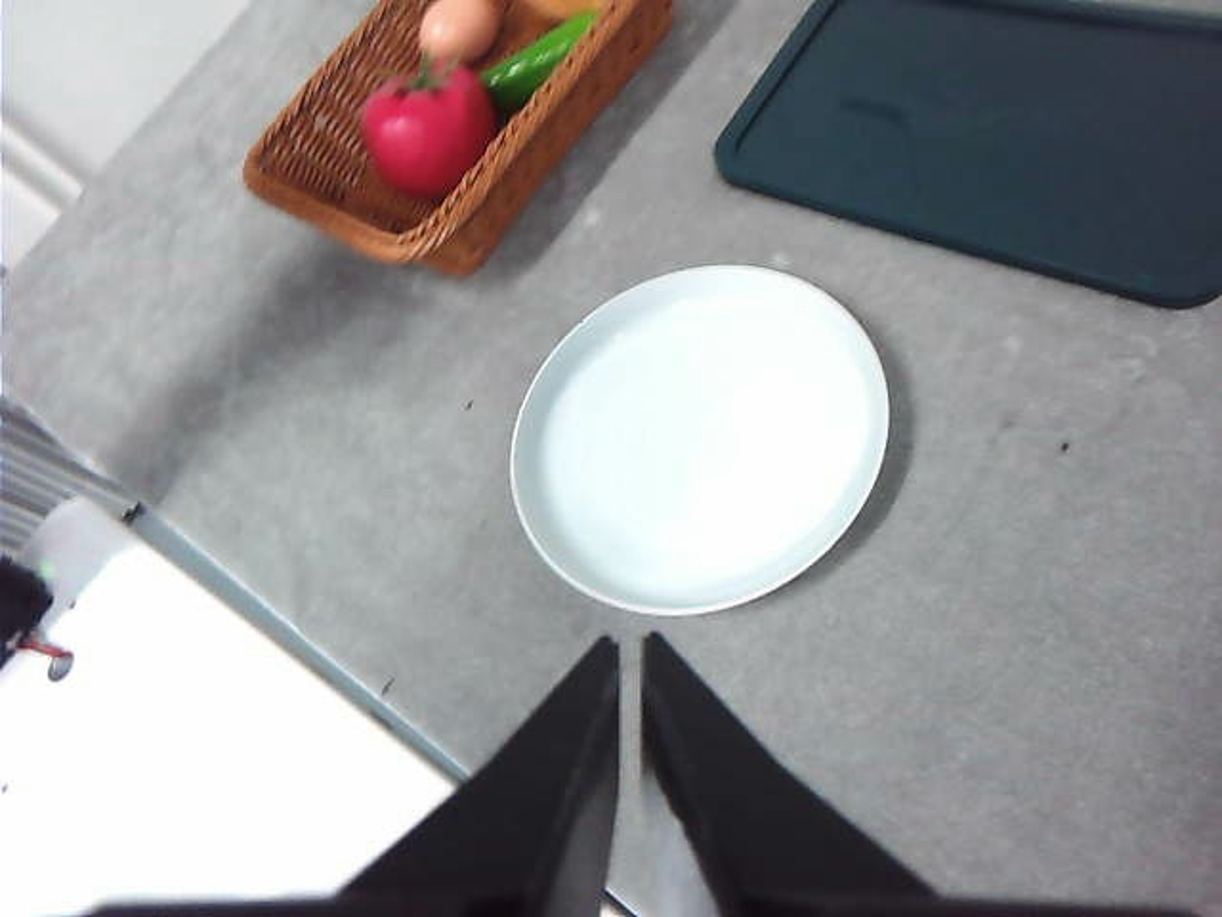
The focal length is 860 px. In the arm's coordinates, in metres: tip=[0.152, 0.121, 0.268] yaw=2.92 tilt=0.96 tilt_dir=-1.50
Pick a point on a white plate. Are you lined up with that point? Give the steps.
White plate: pixel (699, 436)
Going straight down, the gripper lands at: (874, 853)
Error right in the image ≈ -0.055 m
Error up in the image ≈ 0.186 m
Image right, in the arm's axes = (cos(yaw), sin(yaw)) = (cos(2.92), sin(2.92)) = (-0.976, 0.220)
Image up, in the arm's axes = (-sin(yaw), cos(yaw)) = (-0.220, -0.976)
Move = error right * image right + error up * image up = -0.055 * (-0.976, 0.220) + 0.186 * (-0.220, -0.976) = (0.013, -0.194) m
Goal = tip + move = (0.152, 0.121) + (0.013, -0.194) = (0.165, -0.073) m
Distance to move = sqrt(0.013^2 + (-0.194)^2) = 0.194 m
Lined up (within 0.02 m)? 0.194 >= 0.02, so no
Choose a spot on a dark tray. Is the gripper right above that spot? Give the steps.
Dark tray: pixel (993, 142)
Going straight down, the gripper lands at: (874, 853)
Error right in the image ≈ 0.106 m
Error up in the image ≈ 0.323 m
Image right, in the arm's axes = (cos(yaw), sin(yaw)) = (cos(2.92), sin(2.92)) = (-0.976, 0.220)
Image up, in the arm's axes = (-sin(yaw), cos(yaw)) = (-0.220, -0.976)
Move = error right * image right + error up * image up = 0.106 * (-0.976, 0.220) + 0.323 * (-0.220, -0.976) = (-0.175, -0.292) m
Goal = tip + move = (0.152, 0.121) + (-0.175, -0.292) = (-0.023, -0.171) m
Distance to move = sqrt((-0.175)^2 + (-0.292)^2) = 0.340 m
Lined up (within 0.02 m)? 0.340 >= 0.02, so no
